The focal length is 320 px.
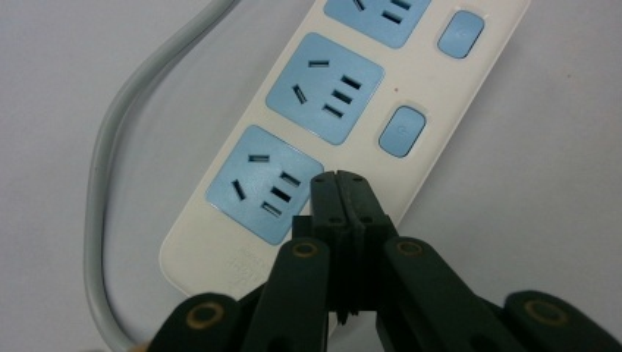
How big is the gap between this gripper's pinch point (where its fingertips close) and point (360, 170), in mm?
11

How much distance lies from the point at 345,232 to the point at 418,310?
2.5 centimetres

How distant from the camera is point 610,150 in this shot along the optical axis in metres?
0.130

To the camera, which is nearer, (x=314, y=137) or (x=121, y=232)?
(x=314, y=137)

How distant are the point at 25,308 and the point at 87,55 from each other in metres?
0.132

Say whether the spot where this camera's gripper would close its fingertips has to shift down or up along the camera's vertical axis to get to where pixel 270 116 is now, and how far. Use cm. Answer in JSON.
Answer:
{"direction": "up", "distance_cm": 2.9}

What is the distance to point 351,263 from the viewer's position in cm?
7.7

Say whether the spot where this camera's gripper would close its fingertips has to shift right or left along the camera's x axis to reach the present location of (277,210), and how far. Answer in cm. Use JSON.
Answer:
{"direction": "left", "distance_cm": 2.2}

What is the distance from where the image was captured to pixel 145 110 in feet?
0.523

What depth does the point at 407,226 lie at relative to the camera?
136 mm

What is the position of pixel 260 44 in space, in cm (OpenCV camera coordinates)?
(-2.4, -6.5, 15.6)

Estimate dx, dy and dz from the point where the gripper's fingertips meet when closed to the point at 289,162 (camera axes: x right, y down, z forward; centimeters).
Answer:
(-1.8, -1.2, 0.4)

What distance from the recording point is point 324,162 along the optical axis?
0.377ft

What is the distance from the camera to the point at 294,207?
0.374 feet

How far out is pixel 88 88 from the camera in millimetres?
166

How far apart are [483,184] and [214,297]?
4.73 inches

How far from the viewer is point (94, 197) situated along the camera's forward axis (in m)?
0.152

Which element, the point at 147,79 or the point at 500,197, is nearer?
the point at 500,197

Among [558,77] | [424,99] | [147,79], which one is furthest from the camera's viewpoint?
[147,79]

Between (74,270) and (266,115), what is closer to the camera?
(266,115)

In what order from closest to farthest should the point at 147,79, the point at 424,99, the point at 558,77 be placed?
1. the point at 424,99
2. the point at 558,77
3. the point at 147,79

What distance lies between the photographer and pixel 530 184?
13.2 centimetres

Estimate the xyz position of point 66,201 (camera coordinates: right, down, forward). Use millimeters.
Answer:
(-122, 13, 158)

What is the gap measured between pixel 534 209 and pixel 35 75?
254 millimetres

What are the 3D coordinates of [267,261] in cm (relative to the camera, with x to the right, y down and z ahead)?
(-1.5, 3.1, 11.3)

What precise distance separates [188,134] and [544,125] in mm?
161

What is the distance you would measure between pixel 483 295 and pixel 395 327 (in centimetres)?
8.1
